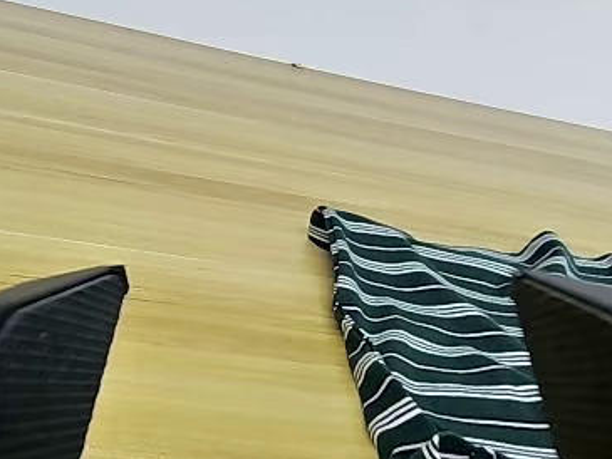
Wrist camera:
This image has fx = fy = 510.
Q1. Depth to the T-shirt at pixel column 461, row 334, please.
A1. around 0.311 meters

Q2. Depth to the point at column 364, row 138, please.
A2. around 0.594 meters

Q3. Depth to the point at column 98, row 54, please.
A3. around 0.622 meters

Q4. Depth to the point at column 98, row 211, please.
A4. around 0.337 meters

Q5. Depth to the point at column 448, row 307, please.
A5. around 0.328 meters

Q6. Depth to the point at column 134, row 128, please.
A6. around 0.464 meters

